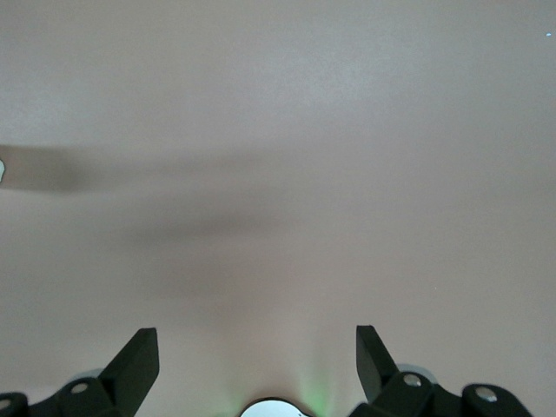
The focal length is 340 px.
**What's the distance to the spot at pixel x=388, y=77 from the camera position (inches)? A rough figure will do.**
roughly 21 in

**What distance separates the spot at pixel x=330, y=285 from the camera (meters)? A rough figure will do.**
roughly 0.64 m

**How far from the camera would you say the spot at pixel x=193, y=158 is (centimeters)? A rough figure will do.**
roughly 57 cm

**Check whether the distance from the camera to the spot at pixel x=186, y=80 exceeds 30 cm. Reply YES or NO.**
YES

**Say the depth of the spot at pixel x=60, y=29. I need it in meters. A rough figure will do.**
roughly 0.51 m

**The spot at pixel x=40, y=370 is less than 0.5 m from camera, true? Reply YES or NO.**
NO

